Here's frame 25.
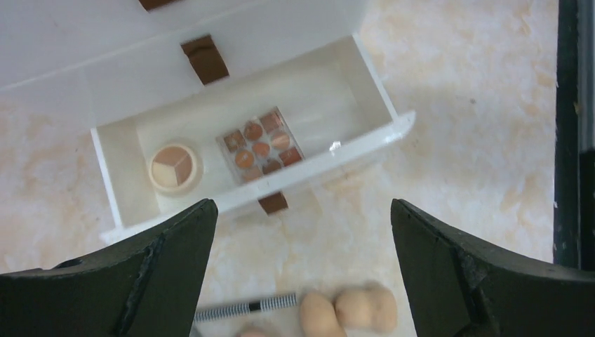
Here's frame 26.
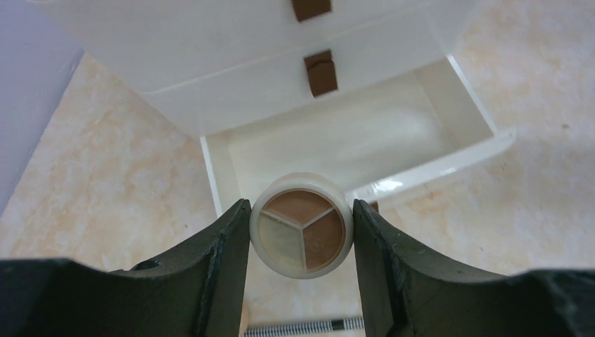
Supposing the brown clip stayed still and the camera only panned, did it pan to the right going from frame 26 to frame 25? Yes.
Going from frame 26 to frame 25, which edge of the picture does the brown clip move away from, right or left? Right.
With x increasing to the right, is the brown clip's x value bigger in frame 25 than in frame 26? No.
